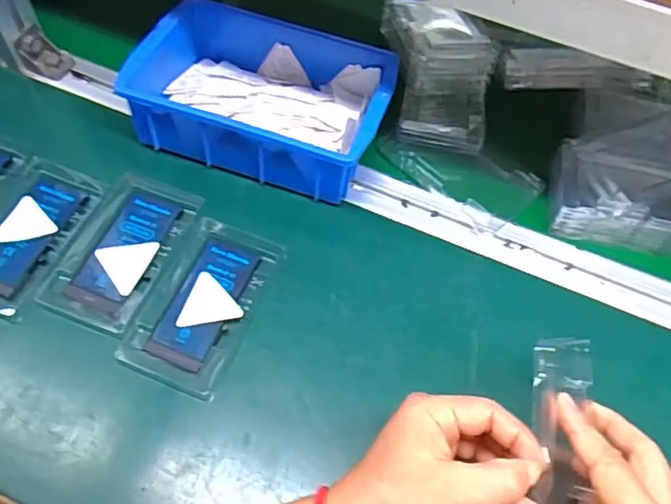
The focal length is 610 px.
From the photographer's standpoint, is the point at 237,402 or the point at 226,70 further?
the point at 226,70

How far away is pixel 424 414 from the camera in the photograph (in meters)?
0.34

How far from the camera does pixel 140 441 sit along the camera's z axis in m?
0.40

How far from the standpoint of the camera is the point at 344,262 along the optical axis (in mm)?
473

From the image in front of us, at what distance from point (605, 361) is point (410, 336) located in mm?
147

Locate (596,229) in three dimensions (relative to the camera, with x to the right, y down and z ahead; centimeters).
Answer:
(21.2, -1.8, 49.3)

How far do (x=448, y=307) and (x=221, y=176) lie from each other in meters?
0.21

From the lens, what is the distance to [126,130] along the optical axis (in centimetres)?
53.4

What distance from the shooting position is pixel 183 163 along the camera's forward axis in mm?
511

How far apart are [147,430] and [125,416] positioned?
0.060 feet

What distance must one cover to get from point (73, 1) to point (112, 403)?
0.54 meters

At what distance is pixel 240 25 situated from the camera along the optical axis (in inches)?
21.51

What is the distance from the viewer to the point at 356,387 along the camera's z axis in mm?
421

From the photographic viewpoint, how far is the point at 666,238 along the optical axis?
0.49m

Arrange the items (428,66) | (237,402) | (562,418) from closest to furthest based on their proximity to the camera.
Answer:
1. (562,418)
2. (237,402)
3. (428,66)

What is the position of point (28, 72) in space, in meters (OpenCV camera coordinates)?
(-0.277, -0.162, 0.553)

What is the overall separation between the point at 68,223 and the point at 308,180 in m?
0.19

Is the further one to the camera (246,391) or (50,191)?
(50,191)

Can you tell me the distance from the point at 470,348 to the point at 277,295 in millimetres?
146

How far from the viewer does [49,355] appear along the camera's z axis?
1.385ft

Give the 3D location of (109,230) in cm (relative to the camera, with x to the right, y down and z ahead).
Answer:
(-17.6, -1.7, 47.7)

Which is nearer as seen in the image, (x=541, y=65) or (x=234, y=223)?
(x=234, y=223)

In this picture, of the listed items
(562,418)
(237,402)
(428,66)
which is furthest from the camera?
(428,66)
